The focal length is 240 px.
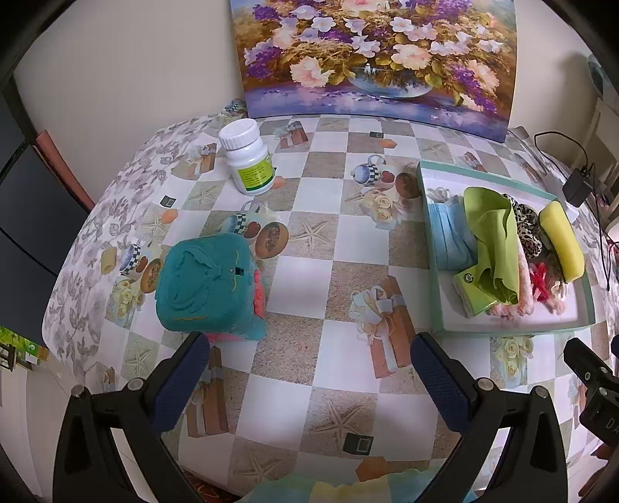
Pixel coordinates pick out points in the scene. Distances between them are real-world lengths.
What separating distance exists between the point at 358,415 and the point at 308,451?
5.8 centimetres

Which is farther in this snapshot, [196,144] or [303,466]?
[196,144]

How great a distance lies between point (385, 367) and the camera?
19.9cm

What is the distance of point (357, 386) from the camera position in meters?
0.194

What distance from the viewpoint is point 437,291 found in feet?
0.659

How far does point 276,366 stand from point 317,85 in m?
0.494

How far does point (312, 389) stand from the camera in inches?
7.78

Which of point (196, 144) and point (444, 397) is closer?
point (444, 397)

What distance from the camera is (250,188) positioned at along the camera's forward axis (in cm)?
30.8

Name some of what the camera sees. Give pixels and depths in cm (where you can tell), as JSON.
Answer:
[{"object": "white pill bottle", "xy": [247, 156], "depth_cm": 26.5}, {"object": "teal soft cube", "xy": [206, 284], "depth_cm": 16.3}, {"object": "flower painting", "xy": [379, 53]}]

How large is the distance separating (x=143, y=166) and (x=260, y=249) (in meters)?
0.457

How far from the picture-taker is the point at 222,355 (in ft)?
0.728

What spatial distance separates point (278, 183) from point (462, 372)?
1.067ft

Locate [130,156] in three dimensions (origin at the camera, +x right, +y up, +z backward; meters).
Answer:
(-0.709, 0.437, -0.670)

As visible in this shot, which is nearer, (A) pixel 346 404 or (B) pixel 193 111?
(A) pixel 346 404

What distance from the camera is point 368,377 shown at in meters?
0.197

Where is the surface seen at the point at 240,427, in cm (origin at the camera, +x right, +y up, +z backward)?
(-6.6, -15.5, -18.3)

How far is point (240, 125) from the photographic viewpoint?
25.0 cm
